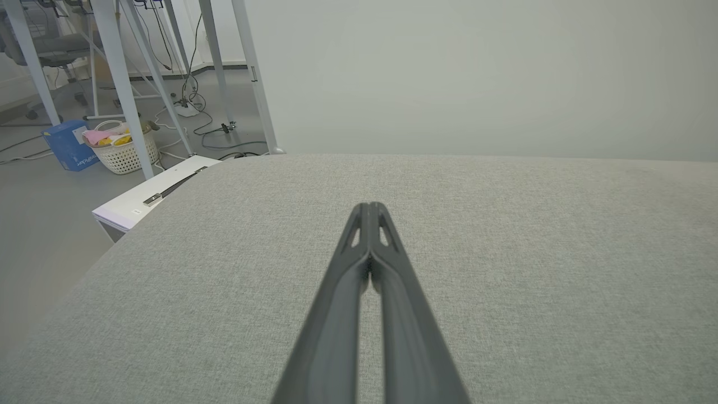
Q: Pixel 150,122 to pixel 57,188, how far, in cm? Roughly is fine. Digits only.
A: 51
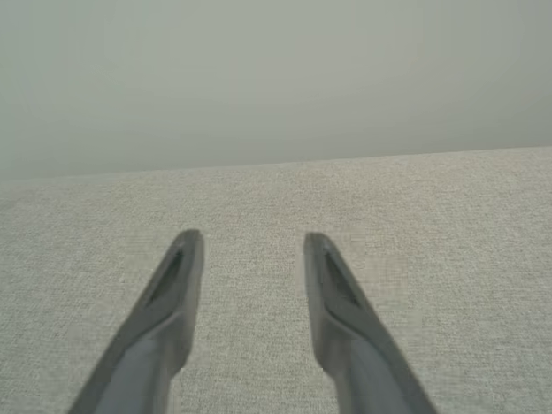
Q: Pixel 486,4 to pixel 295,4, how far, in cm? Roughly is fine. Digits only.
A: 23
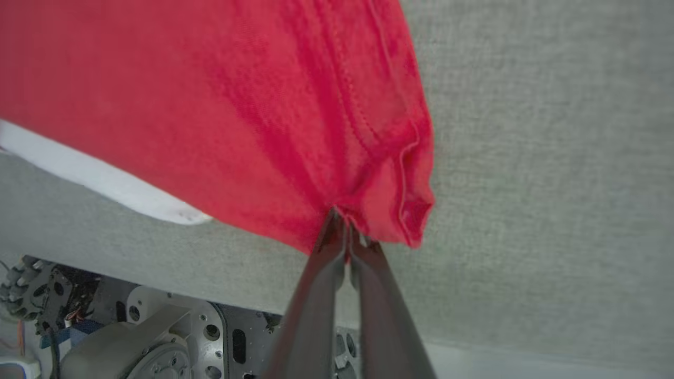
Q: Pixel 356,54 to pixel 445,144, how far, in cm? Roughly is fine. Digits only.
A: 4
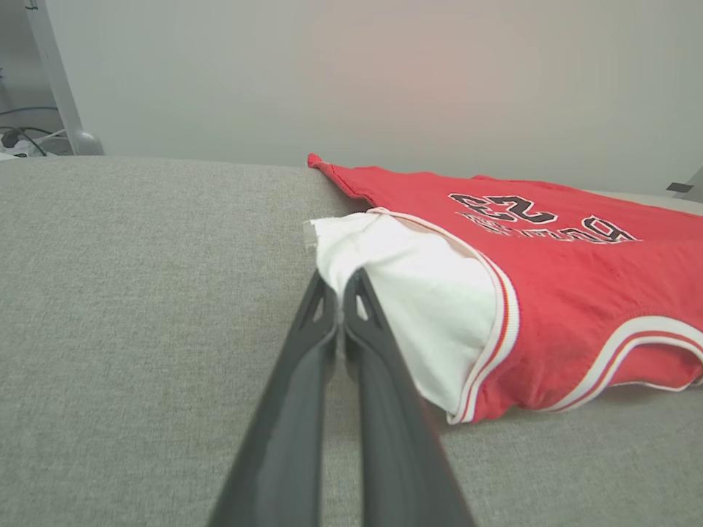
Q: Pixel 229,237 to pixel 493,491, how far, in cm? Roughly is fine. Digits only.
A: 25
